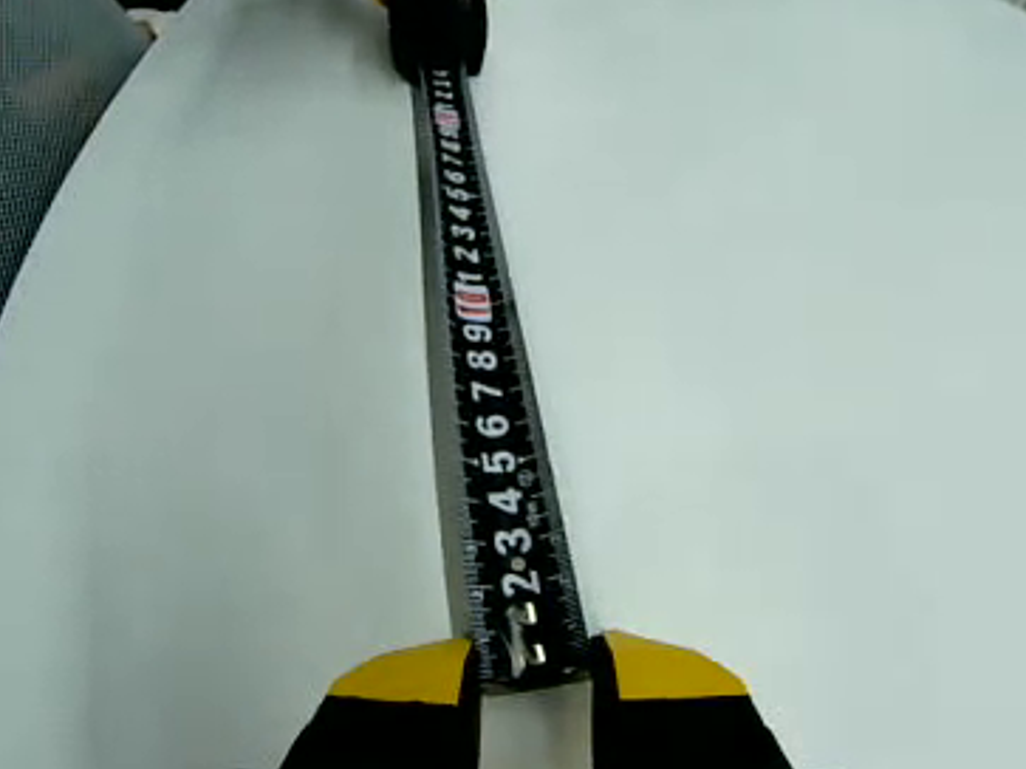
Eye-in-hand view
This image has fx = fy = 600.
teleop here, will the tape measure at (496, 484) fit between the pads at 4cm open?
Yes
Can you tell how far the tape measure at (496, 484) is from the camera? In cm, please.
14.0cm
